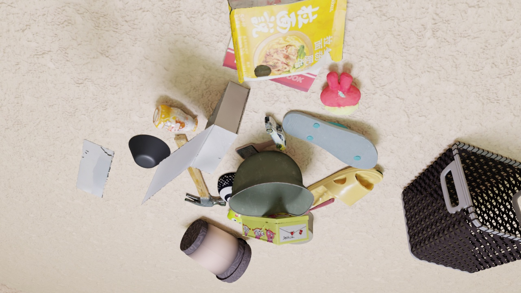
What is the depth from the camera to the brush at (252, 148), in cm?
104.6
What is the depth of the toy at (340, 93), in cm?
85.7
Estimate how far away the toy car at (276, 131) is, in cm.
96.8
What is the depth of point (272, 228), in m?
1.131
